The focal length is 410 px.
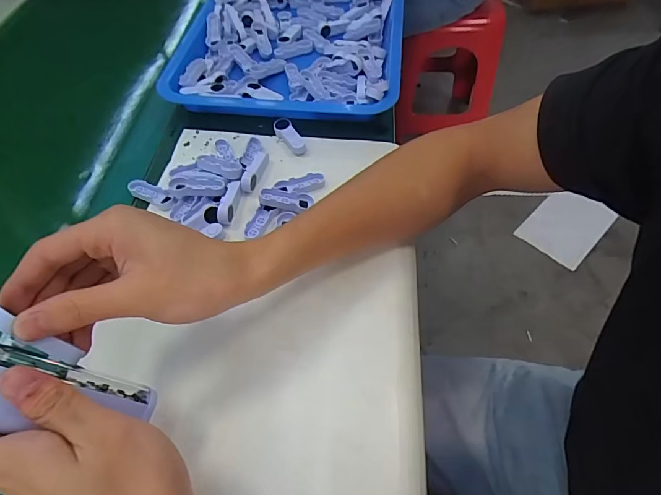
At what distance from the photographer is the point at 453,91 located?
167.1 centimetres

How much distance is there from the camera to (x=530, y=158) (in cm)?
30.9

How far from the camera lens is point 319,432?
270 mm

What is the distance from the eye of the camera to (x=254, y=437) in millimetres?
269

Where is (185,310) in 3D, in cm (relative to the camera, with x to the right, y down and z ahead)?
(-8.1, 3.5, 23.1)

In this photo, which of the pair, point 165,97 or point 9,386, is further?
point 165,97

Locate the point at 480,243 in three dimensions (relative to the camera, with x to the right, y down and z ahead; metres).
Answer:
(0.427, -0.011, 1.175)

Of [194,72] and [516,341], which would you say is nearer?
[194,72]

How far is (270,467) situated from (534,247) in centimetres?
112.5

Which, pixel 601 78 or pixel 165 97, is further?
pixel 165 97

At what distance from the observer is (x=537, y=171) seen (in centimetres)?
31.4

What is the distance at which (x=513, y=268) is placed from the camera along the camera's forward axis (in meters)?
1.157

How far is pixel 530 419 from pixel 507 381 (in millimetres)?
52

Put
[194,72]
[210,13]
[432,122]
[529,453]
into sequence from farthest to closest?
[432,122] → [210,13] → [194,72] → [529,453]

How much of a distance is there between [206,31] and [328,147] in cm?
24.6

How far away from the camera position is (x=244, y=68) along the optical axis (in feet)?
1.648

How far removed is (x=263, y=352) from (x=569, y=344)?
98.3cm

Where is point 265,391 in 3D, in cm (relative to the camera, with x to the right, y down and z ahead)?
(-4.5, 10.0, 28.7)

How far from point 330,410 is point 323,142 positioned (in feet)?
0.883

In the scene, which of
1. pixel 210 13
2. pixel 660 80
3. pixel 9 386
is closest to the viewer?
pixel 9 386

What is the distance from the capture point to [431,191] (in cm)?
32.3

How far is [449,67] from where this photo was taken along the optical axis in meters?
1.562

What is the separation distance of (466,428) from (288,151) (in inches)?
13.96
